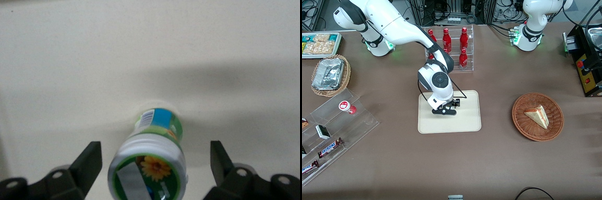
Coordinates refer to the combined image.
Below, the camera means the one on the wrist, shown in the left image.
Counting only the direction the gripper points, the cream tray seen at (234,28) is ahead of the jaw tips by 5.0 cm.
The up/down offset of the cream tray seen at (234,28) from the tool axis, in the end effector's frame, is 9.3 cm up.
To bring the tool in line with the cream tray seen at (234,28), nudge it right.
